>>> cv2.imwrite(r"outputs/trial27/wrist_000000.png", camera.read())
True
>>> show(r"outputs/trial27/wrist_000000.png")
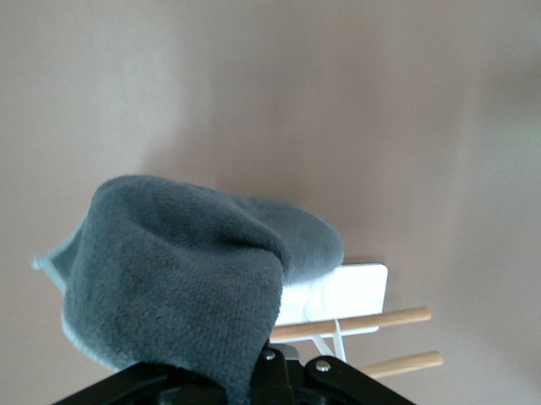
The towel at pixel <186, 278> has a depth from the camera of 4.4 in.
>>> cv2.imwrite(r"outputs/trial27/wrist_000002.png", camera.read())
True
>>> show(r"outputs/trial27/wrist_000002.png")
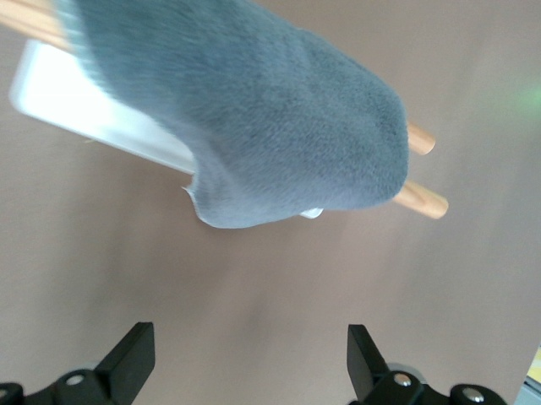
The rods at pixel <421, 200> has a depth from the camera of 7.4 in.
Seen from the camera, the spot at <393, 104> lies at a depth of 6.1 in.
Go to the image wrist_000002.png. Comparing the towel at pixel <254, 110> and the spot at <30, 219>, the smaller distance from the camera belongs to the towel at pixel <254, 110>.
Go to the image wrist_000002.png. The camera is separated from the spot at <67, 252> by 9.0 in.
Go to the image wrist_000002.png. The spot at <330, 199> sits 6.2 in from the camera.
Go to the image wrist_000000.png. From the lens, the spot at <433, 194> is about 18.0 in away.
